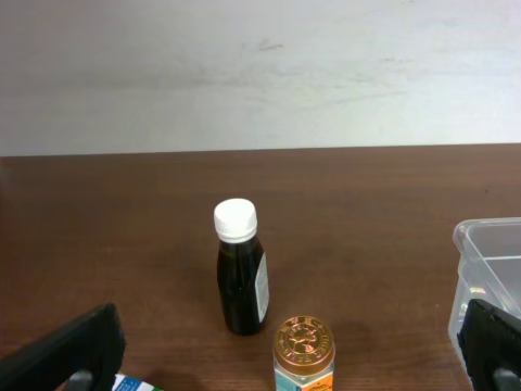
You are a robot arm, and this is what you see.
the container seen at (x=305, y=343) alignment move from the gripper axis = right: 0.8cm, down: 11.2cm
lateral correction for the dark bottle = left
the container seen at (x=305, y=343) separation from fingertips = 14.4cm
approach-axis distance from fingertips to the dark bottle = 13.8cm
